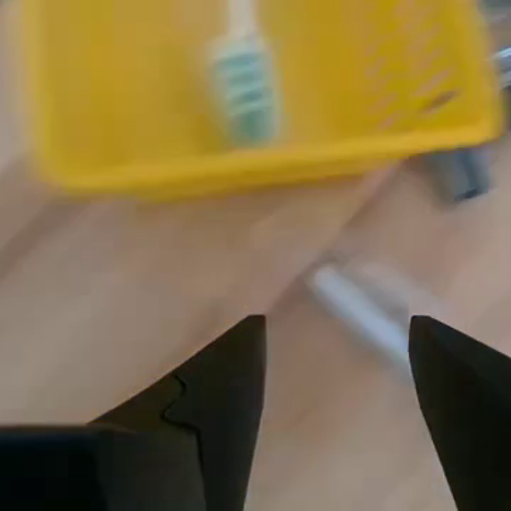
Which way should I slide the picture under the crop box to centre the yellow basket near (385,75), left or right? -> Left.
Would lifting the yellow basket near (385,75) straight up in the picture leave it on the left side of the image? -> No.
